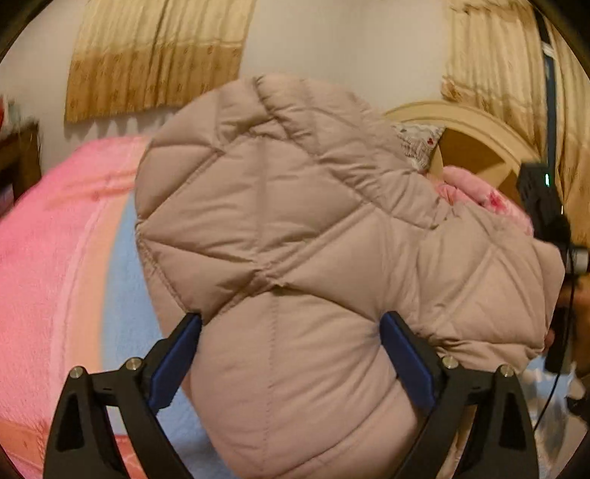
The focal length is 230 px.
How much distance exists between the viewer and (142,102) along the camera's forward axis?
4.020 ft

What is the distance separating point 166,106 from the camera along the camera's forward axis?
1.394 meters

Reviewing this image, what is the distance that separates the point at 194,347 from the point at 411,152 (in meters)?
1.372

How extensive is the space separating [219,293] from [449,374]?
101 millimetres

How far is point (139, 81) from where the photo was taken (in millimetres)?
1106

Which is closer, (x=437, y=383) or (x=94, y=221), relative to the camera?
(x=437, y=383)

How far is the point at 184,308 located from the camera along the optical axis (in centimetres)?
10.2

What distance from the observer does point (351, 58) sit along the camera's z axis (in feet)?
5.305

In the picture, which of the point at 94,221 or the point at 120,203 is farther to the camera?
the point at 120,203

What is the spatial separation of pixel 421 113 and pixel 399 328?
1.479 meters

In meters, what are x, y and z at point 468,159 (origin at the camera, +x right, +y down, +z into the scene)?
(0.911, -0.431, 0.912)

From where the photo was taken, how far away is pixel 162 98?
50.59 inches

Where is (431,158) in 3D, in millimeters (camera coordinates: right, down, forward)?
(766, -462, 1083)

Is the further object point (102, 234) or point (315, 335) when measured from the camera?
point (102, 234)

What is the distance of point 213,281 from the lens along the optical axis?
9.8 cm

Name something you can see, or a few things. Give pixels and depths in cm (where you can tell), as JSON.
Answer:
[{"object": "pink blanket", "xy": [43, 258]}, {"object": "beige quilted puffer jacket", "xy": [296, 228]}, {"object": "curved wooden headboard", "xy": [474, 145], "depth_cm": 85.9}]

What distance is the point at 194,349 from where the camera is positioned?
9.1cm

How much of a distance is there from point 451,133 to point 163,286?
140.6 cm
